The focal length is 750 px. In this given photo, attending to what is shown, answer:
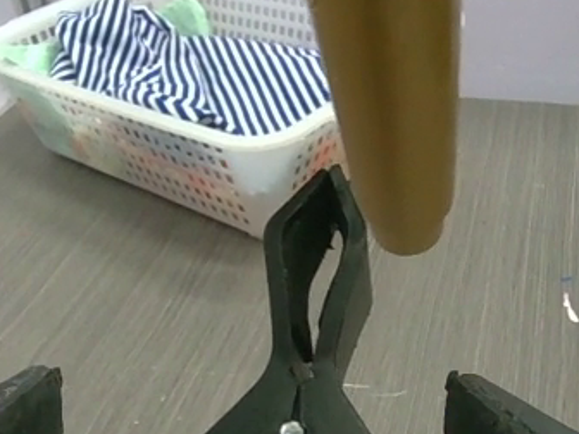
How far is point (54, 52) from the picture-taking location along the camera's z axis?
65.1cm

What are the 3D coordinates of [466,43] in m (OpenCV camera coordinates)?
(0.166, -0.161, 0.727)

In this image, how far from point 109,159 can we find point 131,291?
13.7cm

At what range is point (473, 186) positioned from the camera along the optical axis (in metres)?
0.59

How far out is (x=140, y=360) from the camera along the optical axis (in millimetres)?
453

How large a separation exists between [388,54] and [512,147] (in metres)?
0.50

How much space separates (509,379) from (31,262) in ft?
1.13

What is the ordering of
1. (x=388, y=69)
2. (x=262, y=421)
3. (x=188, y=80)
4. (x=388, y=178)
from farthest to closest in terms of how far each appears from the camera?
(x=188, y=80) → (x=388, y=178) → (x=388, y=69) → (x=262, y=421)

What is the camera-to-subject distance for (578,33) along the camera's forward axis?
0.69 meters

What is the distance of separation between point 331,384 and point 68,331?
1.269ft

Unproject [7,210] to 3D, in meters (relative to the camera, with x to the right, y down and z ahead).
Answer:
(-0.232, -0.004, 0.608)

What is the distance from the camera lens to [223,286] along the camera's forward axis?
19.97 inches

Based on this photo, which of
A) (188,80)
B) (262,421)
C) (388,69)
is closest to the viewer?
(262,421)

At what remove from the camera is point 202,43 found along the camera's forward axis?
71.7cm

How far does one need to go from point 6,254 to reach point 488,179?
37.7 centimetres

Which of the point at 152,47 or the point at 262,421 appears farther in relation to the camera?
the point at 152,47

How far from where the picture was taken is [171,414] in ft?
1.36

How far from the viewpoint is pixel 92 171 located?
65.0cm

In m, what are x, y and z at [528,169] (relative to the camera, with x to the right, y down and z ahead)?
(0.189, -0.036, 0.604)

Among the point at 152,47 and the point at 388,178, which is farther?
the point at 152,47

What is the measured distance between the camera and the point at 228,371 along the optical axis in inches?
17.32

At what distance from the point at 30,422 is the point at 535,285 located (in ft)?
1.37
